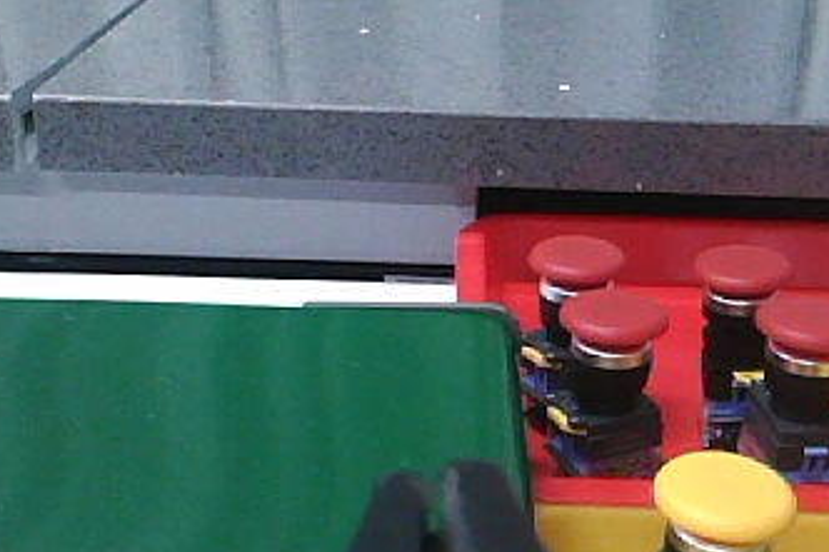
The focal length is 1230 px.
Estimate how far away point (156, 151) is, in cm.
60.6
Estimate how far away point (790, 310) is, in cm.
43.7
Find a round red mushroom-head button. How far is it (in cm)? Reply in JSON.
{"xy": [608, 318], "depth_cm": 42.9}
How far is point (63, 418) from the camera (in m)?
0.375
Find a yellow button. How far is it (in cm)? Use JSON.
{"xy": [720, 495], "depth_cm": 33.2}
